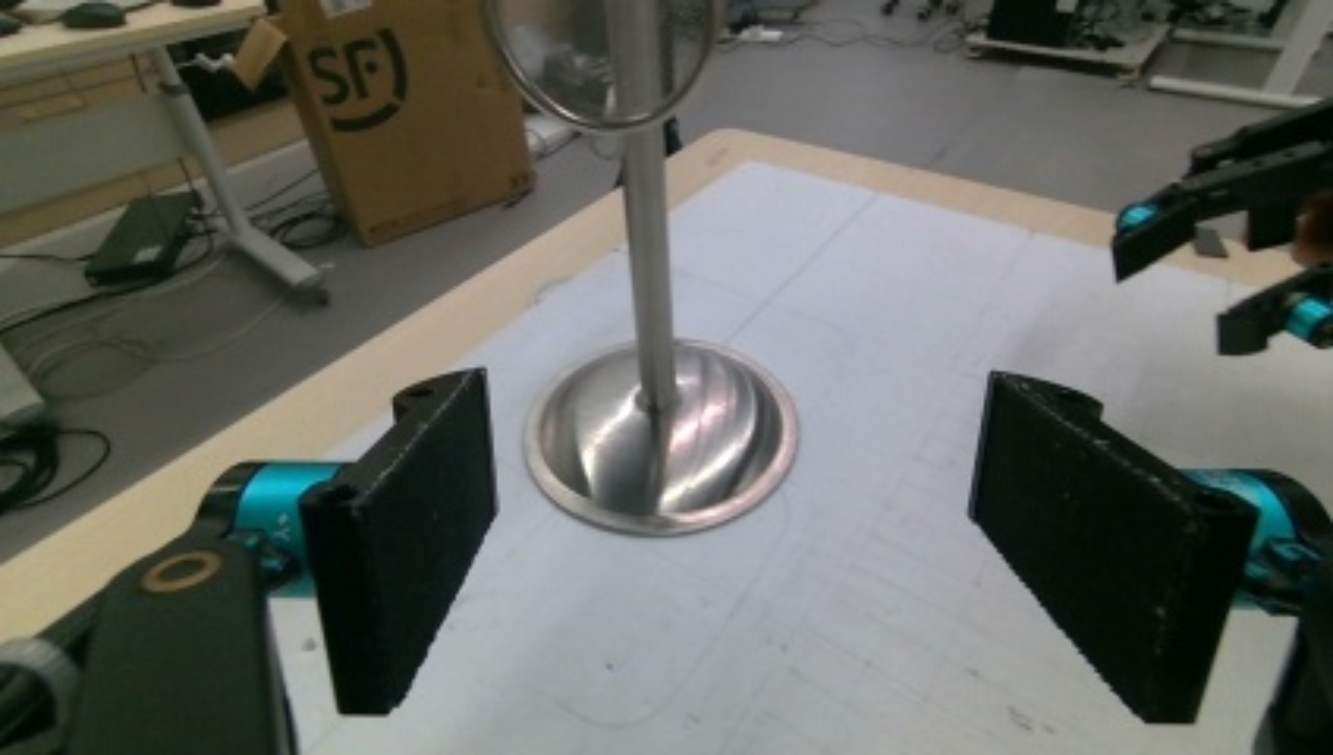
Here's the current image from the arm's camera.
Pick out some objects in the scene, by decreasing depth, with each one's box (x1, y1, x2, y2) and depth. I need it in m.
1. brown cardboard box: [236, 0, 534, 245]; 1.680 m
2. white desk: [0, 0, 324, 425]; 1.409 m
3. round metal stand: [525, 340, 799, 535]; 0.358 m
4. white desk: [0, 132, 1333, 755]; 0.292 m

